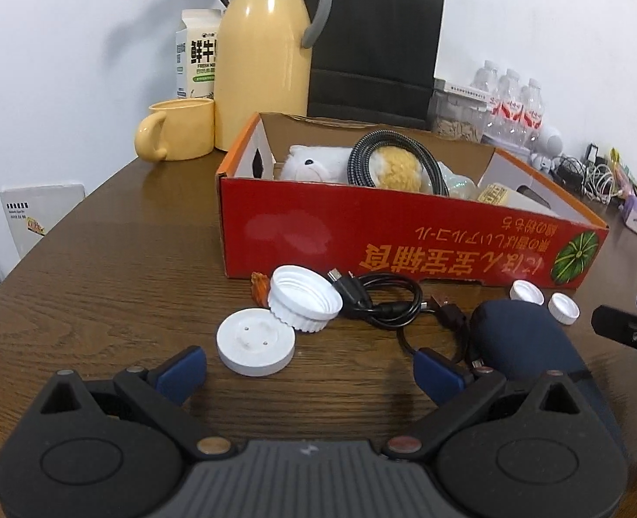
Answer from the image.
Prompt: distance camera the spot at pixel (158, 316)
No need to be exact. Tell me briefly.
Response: 18cm from the camera.

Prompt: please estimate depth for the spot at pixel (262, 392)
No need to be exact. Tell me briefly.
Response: Somewhere near 14cm.

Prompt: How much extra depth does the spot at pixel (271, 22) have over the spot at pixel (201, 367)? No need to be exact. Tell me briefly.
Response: Roughly 21cm.

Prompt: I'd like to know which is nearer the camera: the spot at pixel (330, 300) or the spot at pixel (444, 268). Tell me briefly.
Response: The nearer one is the spot at pixel (330, 300).

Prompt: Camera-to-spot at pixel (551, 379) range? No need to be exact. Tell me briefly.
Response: It's roughly 8cm from the lens.

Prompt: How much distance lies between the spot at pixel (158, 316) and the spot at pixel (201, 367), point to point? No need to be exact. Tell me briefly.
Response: Looks like 7cm.

